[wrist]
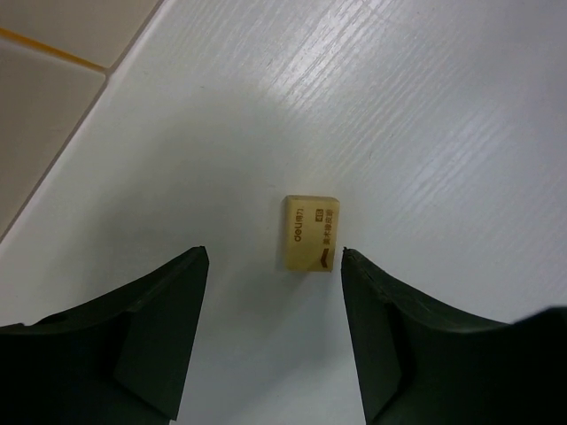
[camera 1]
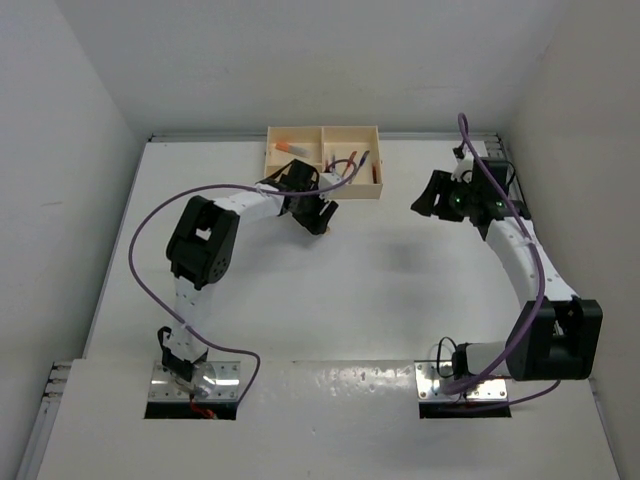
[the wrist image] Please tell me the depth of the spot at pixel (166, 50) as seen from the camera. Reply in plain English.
Estimated at 5.4 inches.
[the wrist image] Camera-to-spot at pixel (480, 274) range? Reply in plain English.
It's roughly 6.8 inches from the lens.
